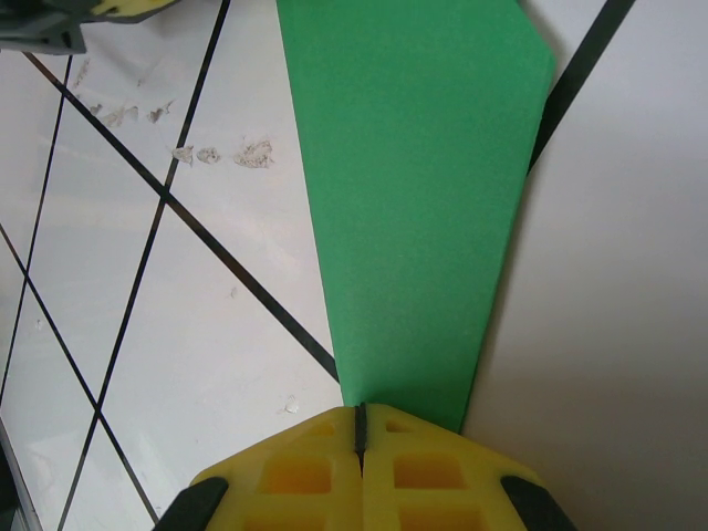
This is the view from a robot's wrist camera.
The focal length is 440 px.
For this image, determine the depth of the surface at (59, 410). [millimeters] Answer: ~206 mm
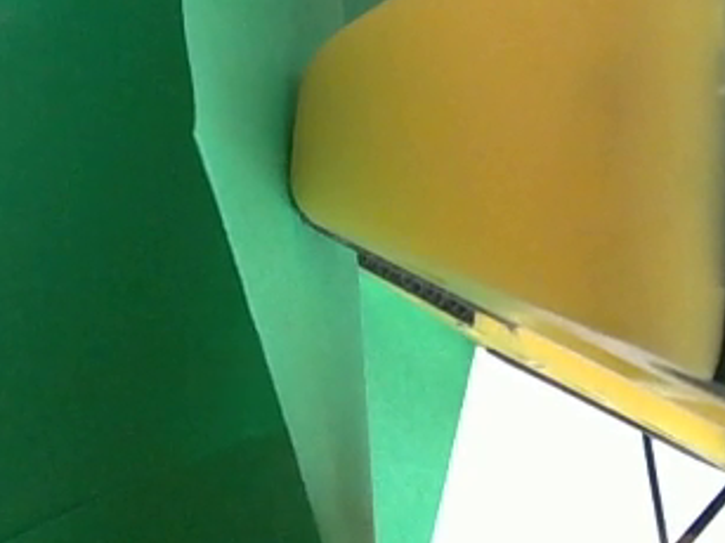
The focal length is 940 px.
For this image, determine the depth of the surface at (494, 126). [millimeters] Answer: ~63 mm
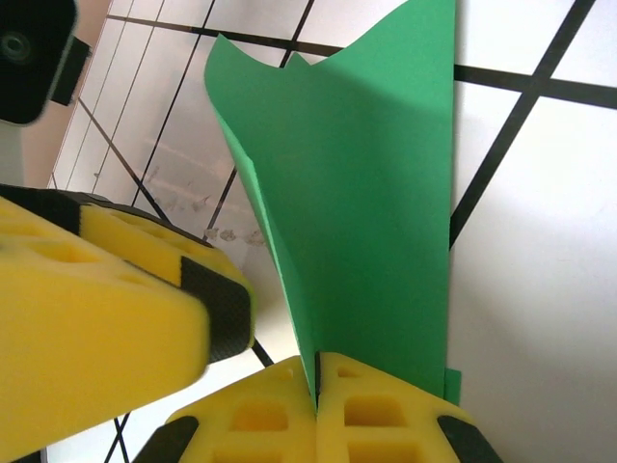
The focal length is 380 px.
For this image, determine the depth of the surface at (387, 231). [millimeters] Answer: ~98 mm
